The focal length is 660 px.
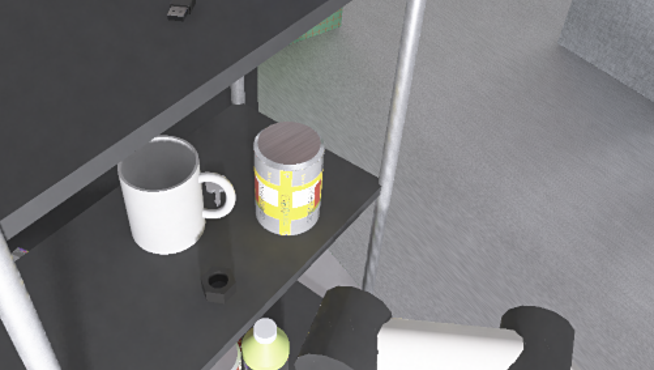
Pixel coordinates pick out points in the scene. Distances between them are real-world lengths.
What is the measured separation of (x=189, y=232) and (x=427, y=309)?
1.395 m

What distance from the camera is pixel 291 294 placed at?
1062mm

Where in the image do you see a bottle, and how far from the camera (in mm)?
(265, 361), 869 mm

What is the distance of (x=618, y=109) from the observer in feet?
8.833

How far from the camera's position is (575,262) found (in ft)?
7.044

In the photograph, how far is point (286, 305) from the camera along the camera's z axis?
1048 mm

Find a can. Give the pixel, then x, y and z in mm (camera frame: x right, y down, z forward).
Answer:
(287, 177), at (-40, -8, 667)

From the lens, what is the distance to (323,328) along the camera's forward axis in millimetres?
654

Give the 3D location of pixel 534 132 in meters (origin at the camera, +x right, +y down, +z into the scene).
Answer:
(0.786, -0.200, 2.566)

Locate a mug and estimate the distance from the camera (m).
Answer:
[171, 208], 0.662 m

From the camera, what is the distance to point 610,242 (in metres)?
2.212

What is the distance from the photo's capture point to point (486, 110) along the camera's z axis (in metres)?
2.642

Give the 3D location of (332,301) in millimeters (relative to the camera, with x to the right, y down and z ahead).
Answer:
(5, 117, 678)

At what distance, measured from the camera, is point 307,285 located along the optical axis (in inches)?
43.10
